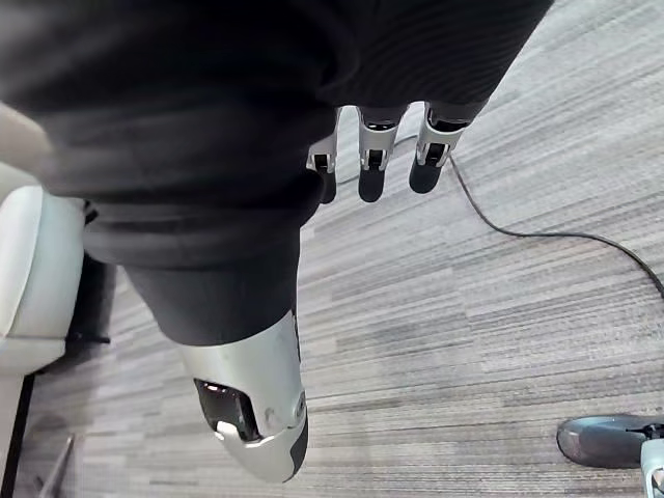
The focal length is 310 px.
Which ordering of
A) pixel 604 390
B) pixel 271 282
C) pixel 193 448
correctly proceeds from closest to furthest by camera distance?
pixel 271 282 < pixel 604 390 < pixel 193 448

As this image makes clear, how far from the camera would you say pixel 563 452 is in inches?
18.92

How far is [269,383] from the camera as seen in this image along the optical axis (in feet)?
0.231

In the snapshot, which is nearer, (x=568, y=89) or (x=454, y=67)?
(x=454, y=67)

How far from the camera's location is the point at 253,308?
6.1 cm

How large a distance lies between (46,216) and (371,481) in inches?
58.97

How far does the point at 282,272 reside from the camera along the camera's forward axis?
6.4cm

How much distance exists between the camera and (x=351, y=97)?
0.072 metres

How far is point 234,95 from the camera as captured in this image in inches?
1.73

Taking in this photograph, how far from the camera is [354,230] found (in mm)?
815

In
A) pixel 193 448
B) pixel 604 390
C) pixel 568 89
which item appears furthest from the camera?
pixel 193 448

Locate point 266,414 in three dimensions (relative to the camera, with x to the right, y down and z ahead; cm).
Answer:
(-1.4, 3.6, 7.4)

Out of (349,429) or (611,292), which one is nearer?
(611,292)

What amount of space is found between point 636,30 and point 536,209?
41.5 centimetres

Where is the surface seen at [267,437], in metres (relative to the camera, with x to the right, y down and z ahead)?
(-0.014, 0.043, 0.076)

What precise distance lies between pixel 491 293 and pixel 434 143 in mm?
536

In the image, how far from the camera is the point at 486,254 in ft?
2.039

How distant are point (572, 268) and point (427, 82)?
628mm

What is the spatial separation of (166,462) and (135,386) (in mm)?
337

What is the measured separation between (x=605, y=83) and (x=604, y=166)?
0.183 meters

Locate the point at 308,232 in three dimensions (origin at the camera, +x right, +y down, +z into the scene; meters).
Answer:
(-0.043, -0.082, 0.900)

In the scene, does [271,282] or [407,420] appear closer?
[271,282]

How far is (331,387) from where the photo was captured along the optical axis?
0.713m
